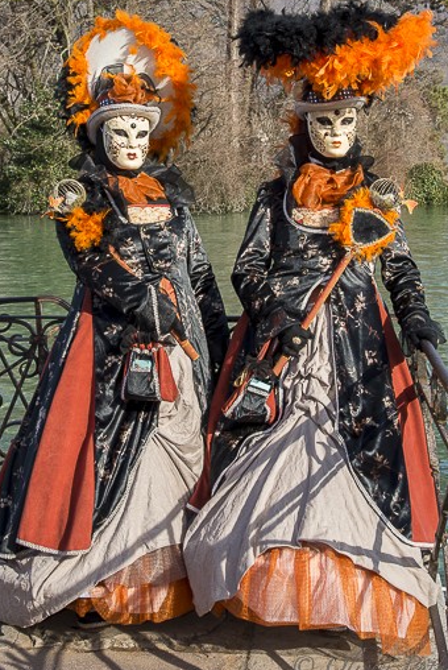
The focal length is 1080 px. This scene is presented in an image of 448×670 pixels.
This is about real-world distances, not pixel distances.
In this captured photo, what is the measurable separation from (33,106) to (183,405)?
755 inches

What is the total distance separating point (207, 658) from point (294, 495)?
55 centimetres

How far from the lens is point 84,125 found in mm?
3623

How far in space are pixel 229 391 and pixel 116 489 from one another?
46cm

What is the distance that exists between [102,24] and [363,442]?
166 centimetres

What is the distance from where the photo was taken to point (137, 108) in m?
3.46

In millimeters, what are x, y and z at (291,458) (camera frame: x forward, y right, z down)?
(3100, 195, 353)

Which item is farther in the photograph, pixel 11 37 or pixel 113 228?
pixel 11 37

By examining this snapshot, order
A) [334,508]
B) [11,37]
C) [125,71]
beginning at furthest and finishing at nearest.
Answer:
[11,37] → [125,71] → [334,508]

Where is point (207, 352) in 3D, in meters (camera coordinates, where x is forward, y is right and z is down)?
(3.58, -0.05, 0.06)

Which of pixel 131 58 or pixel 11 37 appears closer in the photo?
pixel 131 58

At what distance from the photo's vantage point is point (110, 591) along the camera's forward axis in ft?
10.4

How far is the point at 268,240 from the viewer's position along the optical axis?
3.48 meters

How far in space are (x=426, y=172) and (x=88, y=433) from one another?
23.4m

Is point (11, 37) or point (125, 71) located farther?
point (11, 37)

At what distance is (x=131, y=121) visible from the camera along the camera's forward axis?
3.47 meters

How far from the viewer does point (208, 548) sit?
119 inches

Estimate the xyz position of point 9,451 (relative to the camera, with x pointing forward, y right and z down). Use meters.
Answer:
(3.41, -0.67, 0.37)

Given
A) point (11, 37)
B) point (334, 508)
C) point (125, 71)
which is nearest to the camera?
point (334, 508)

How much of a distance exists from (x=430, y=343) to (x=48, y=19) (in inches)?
782

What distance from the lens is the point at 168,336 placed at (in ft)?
11.1

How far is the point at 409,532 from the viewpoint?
120 inches

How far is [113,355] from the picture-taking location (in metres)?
3.36
